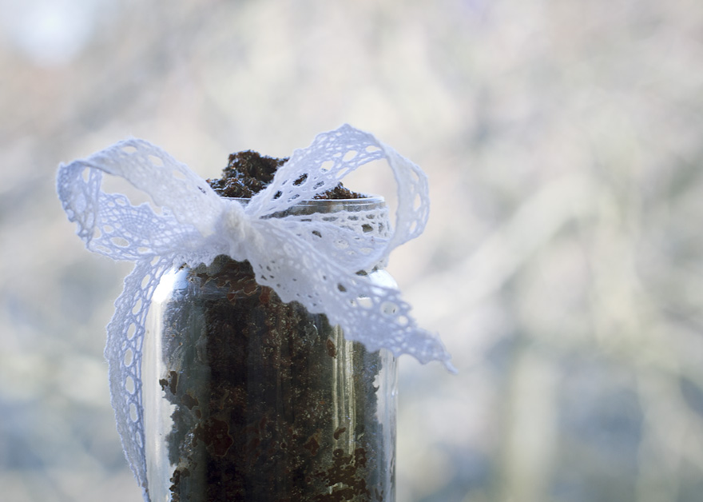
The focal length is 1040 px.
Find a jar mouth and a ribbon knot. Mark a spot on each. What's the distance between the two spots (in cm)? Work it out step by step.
Jar mouth: at (327, 205), depth ≈ 27.2 cm
Ribbon knot: at (239, 231), depth ≈ 25.5 cm
Difference across the image ≈ 2.3 cm
Depth difference = 27.2 − 25.5 = 1.7 cm
Distance = √(difference across the image² + depth difference²) = √(2.3² + 1.7²) = 2.9 cm
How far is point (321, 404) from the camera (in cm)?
26.6
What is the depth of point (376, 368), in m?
0.28
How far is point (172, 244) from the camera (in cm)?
26.9
